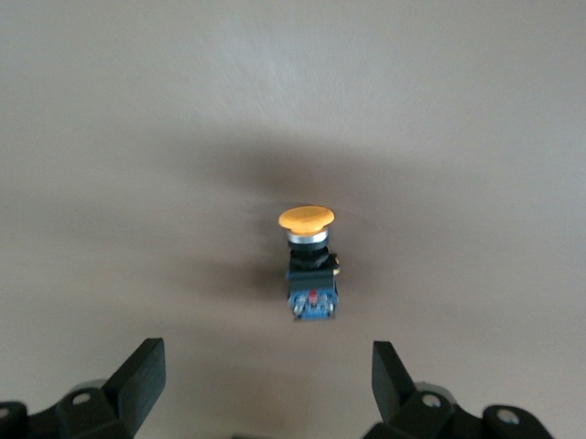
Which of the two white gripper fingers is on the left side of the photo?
Neither is white; both fingers are black.
What depth would a depth sensor at the camera report for the surface at 498,182? Tell me briefly.
The surface at 498,182 sits about 255mm away.
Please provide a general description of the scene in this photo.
A single push button with a rounded yellow-orange cap, a dark body and a blue section at its base lies on a plain, greyish surface. Two black gripper fingers extend into view from the lower left and lower right, with open space between them. Soft shadows are visible on the surface around the button.
What's the z-distance of the surface at 441,186 from the camera? Tell me briefly.
That's 256mm.
In the actual world, the small orange-capped push button at 309,265 is how far from the surface at 410,90? Tell me briefly.
Somewhere around 138mm.
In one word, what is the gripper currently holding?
Nothing
